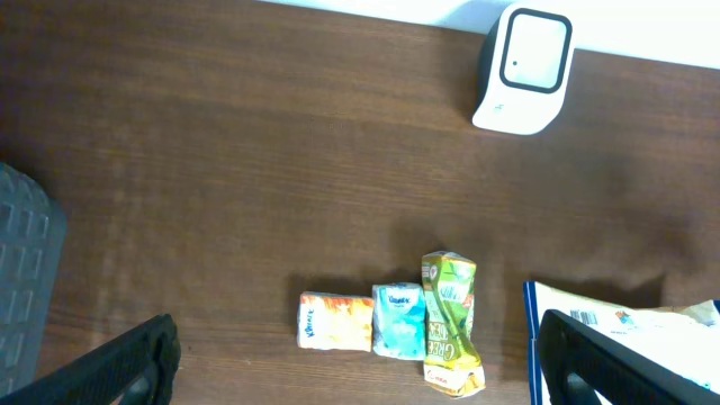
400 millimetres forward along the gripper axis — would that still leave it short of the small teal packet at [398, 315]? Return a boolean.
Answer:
False
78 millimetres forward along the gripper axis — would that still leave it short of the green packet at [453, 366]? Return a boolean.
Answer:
True
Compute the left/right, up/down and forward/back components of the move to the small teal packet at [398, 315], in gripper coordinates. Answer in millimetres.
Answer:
Move 37 millimetres to the right, 191 millimetres down and 210 millimetres forward.
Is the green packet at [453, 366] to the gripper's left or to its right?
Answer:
That's right.
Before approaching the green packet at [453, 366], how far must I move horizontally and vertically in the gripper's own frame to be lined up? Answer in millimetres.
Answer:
To center the green packet at [453, 366] on the tool axis, the gripper moves 88 millimetres to the right and 220 millimetres down.
